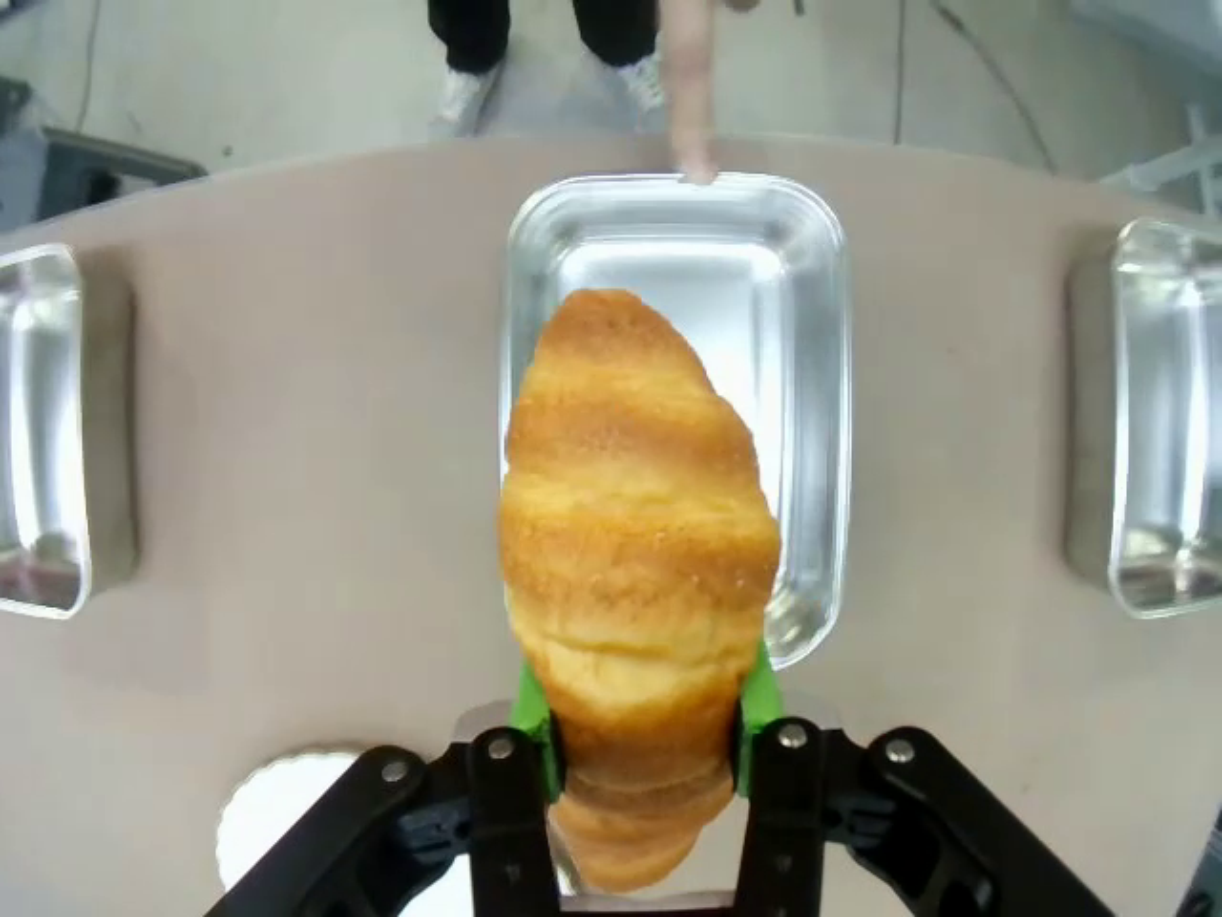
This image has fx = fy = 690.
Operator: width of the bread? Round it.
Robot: 5 cm
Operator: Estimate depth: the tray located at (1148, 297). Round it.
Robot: 29 cm
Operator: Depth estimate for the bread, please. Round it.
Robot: 11 cm
